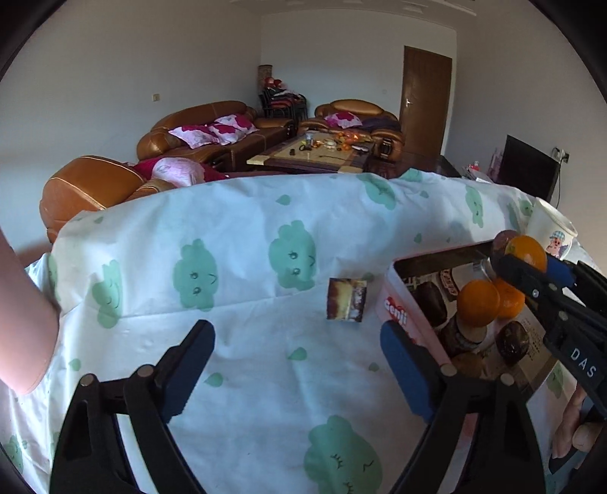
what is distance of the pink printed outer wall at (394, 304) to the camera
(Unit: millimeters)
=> 157mm
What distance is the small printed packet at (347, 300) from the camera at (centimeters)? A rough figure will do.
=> 16cm
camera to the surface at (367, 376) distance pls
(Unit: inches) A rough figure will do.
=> 6in
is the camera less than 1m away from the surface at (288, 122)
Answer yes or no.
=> no
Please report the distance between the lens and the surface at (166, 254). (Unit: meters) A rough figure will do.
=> 0.20m
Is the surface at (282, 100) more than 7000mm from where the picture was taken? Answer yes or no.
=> no
